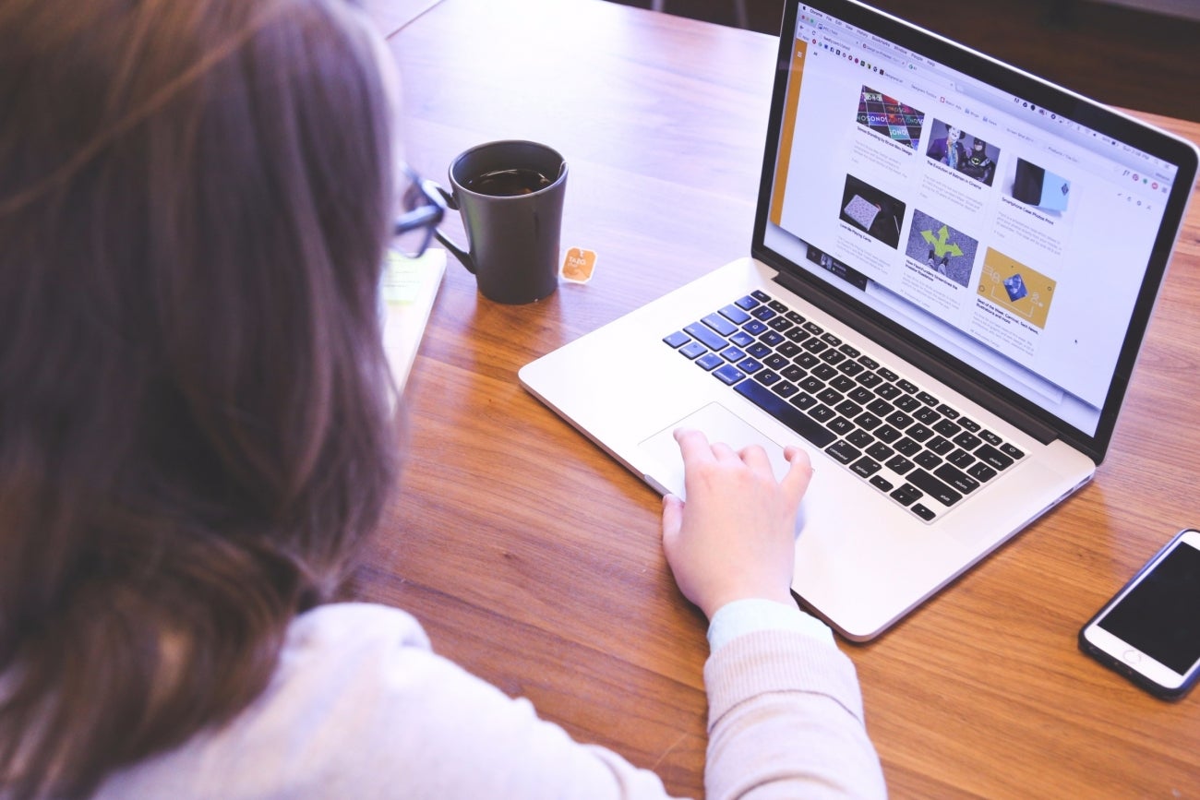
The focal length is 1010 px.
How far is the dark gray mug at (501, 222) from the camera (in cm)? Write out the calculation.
Opposite edges: (503, 140), (503, 304)
Actual size ≈ 16.1 cm
Size in pixels = 304 − 140 = 164 px
Distance = focal length × actual size / size in pixels = 1010 × 16.1 / 164 = 99.2 cm
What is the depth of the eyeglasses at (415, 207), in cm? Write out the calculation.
Opposite edges: (427, 180), (412, 258)
Actual size ≈ 5.7 cm
Size in pixels = √((427 − 412)² + (258 − 180)²) = 79 px
Distance = focal length × actual size / size in pixels = 1010 × 5.7 / 79 = 72.9 cm
